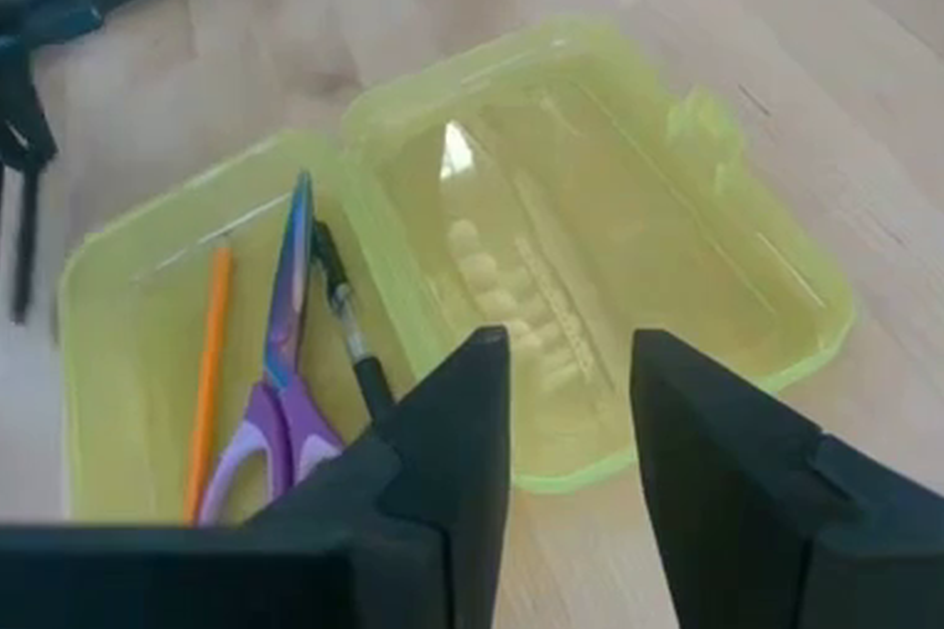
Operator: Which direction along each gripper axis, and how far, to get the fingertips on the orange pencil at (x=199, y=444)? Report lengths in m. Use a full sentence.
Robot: In the gripper's own frame, the offset from the fingertips to the orange pencil at (x=199, y=444) is 0.133 metres left, 0.137 metres down and 0.181 metres forward.
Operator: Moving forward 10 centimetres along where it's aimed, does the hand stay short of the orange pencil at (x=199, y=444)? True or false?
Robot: true
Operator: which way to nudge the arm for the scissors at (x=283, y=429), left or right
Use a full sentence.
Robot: Relative to the end effector, the scissors at (x=283, y=429) falls on the left.
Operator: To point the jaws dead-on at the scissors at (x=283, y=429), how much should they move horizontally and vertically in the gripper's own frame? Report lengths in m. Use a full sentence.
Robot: Aligning the claw with the scissors at (x=283, y=429) in the end effector's frame takes 0.095 metres left and 0.124 metres down.
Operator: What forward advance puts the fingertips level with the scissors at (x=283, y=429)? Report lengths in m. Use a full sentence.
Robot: Counting only the direction the gripper points, the scissors at (x=283, y=429) is ahead of the jaw tips by 0.172 metres.
